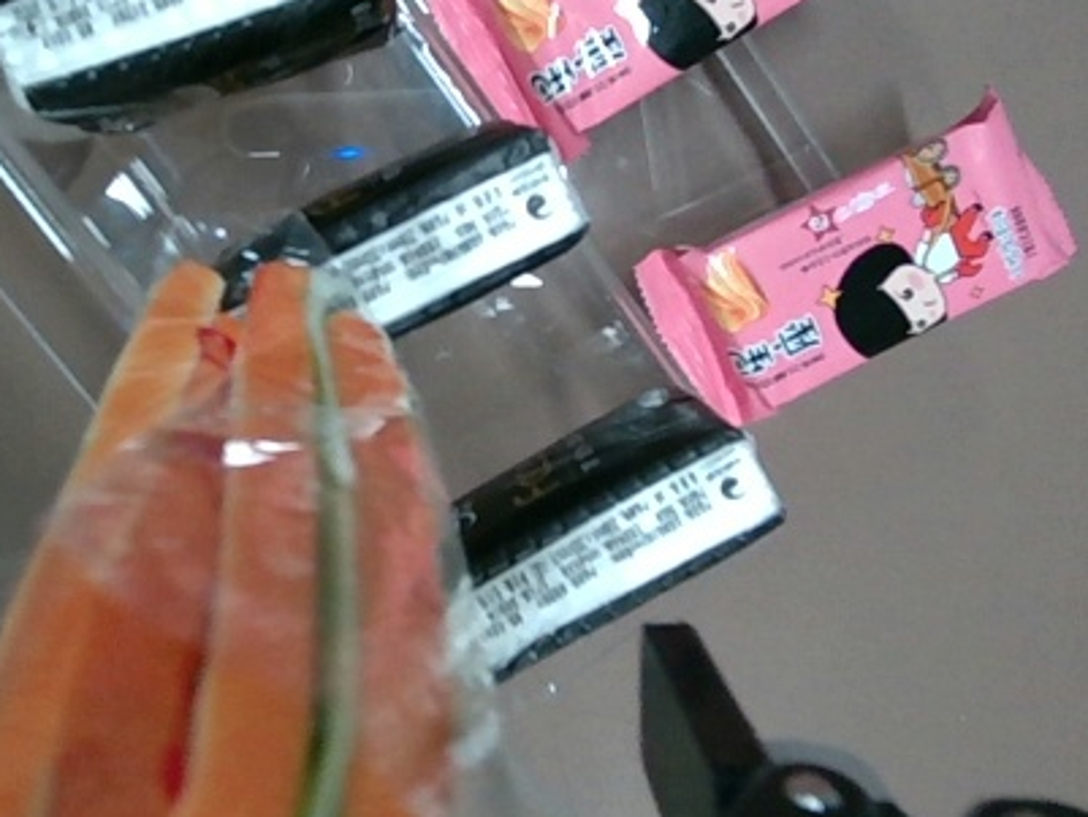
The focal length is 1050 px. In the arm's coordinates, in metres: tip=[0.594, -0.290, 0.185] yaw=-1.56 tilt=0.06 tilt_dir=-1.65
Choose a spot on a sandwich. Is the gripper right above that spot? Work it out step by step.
Sandwich: at (231, 633)
Going straight down, the gripper lands at: (358, 363)
Gap right in the picture ~ -0.012 m
Gap up in the picture ~ 0.022 m, after correcting for the viewing angle (in raw pixels, the point is below the landing spot)
Picture right, in the arm's axes = (cos(yaw), sin(yaw)) = (cos(-1.56), sin(-1.56)) = (0.011, -1.000)
Picture up, in the arm's axes = (-sin(yaw), cos(yaw)) = (1.000, 0.011)
Move = gap right * picture right + gap up * picture up = -0.012 * (0.011, -1.000) + 0.022 * (1.000, 0.011) = (0.022, 0.012) m
New position = tip + move = (0.594, -0.290) + (0.022, 0.012) = (0.616, -0.278) m
Length of the move = sqrt(0.022**2 + 0.012**2) = 0.025 m
Lined up (within 0.02 m)? 0.025 >= 0.02, so no
